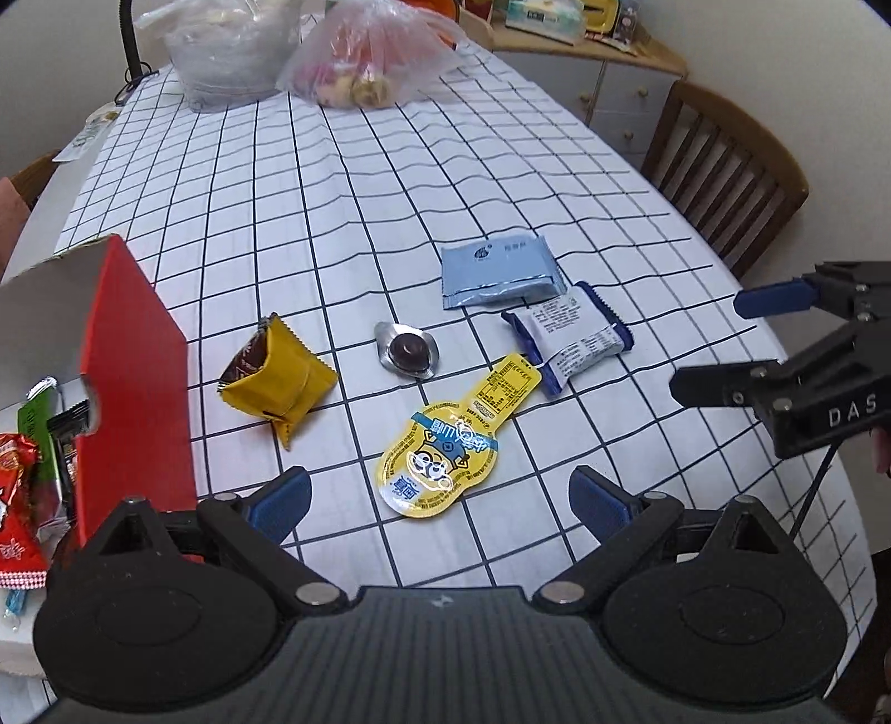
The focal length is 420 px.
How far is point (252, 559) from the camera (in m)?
0.068
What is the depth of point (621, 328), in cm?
27.2
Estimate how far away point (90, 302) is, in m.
0.144
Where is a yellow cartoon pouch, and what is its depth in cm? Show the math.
Position in the image: (446, 451)
Edge pixels: (436, 403), (489, 472)
Apparent size = sqrt((489 - 436)^2 + (472 - 403)^2) = 87 px
Physical size ≈ 5.0 cm
Distance = focal length * physical size / apparent size = 420 * 5.0 / 87 = 24.1 cm
